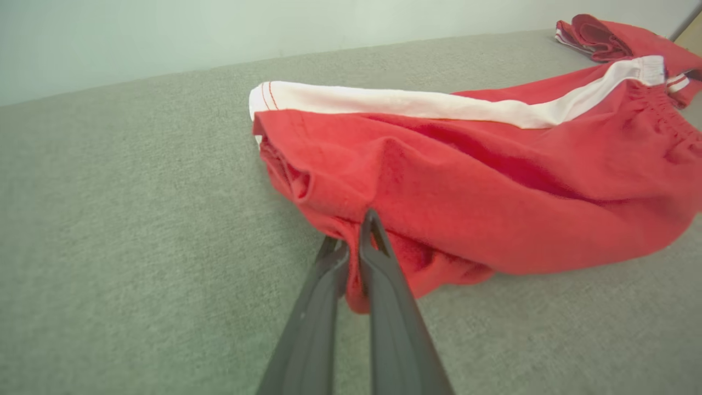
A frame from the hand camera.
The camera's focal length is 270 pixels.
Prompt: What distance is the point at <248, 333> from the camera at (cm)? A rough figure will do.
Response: 12 cm

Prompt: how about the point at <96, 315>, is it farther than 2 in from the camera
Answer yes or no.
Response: yes

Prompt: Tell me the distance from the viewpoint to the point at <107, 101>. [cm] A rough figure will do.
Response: 21 cm

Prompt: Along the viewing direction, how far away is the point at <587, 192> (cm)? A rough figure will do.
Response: 14 cm

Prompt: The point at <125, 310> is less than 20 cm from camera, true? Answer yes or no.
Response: yes

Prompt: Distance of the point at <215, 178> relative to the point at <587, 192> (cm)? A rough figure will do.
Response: 22 cm

